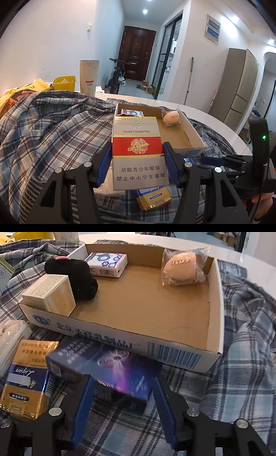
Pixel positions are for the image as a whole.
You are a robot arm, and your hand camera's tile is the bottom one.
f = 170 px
The front-to-back separation from the gold Liqun pack @ x=27, y=380 back to the blue-patterned box @ x=106, y=263 is 4 in.
The photo places the beige box @ x=50, y=295 at a depth of 7 in.
The wrapped beige egg-shaped sponge @ x=179, y=269 has a depth from the camera of 9 in.
Between the plaid cloth @ x=263, y=344 and the spot at x=257, y=416, the greater distance from the camera belongs to the plaid cloth @ x=263, y=344.
In this image, the depth of the cardboard tray @ x=216, y=315 is roughly 7 in.
Of the spot at x=56, y=239 and the spot at x=215, y=295, the one in front from the camera's view is the spot at x=215, y=295.
The estimated depth of the spot at x=63, y=353 from the camera is 6 in.
